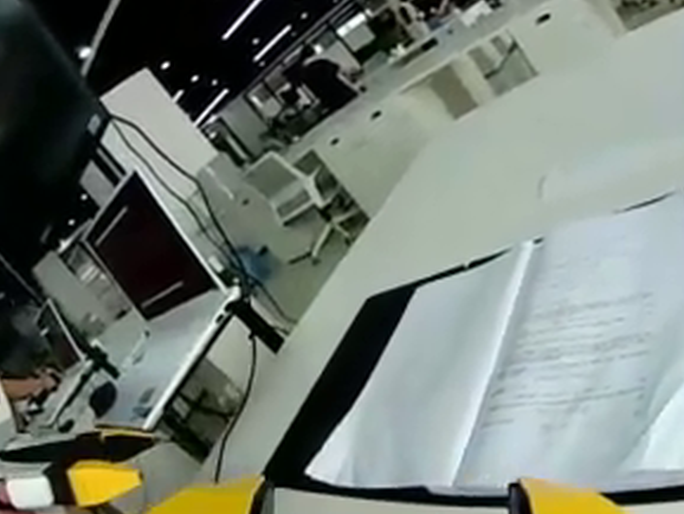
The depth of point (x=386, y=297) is 70.2 centimetres.
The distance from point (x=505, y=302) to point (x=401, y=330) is 16.1 centimetres.
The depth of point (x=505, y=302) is 47.1 centimetres.
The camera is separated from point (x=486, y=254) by 60.1 centimetres.
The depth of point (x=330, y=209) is 365.9 centimetres.
